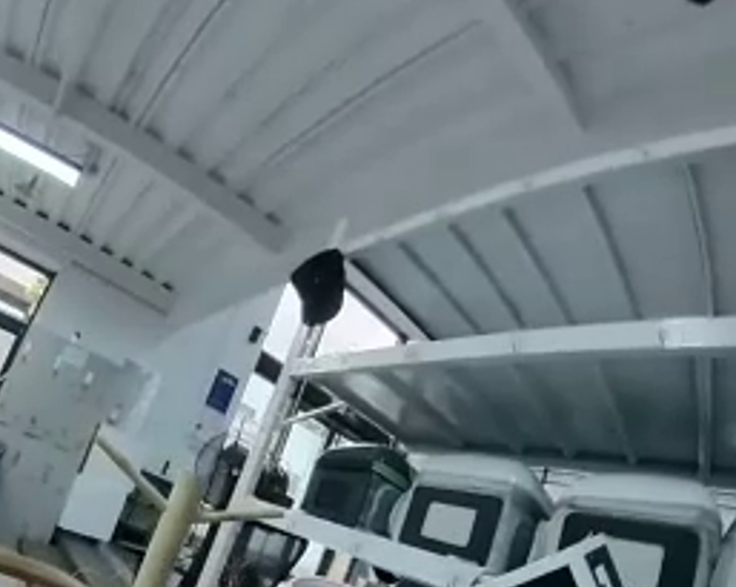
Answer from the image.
The spot at pixel (x=471, y=204) appears at a camera distance of 1.2 metres.
The distance between the lens and the spot at pixel (x=259, y=402) is 4.8 metres.
The spot at pixel (x=44, y=376) sits 2.8 metres from the camera.
